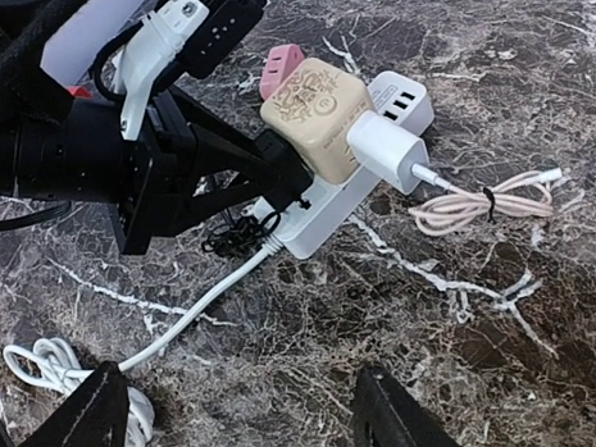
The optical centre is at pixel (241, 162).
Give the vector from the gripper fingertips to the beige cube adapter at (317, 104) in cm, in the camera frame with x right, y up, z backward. (4.7, 8.8, -17.6)
